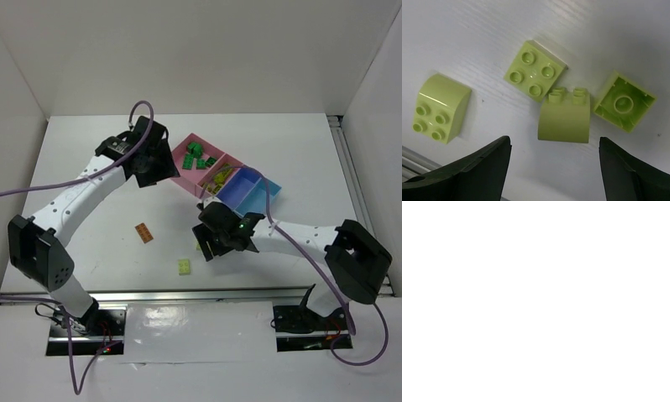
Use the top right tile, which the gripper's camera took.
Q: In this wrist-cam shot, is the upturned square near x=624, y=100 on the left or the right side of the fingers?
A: Right
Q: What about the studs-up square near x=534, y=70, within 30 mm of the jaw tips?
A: No
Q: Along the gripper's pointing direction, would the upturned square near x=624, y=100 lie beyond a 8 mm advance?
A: Yes
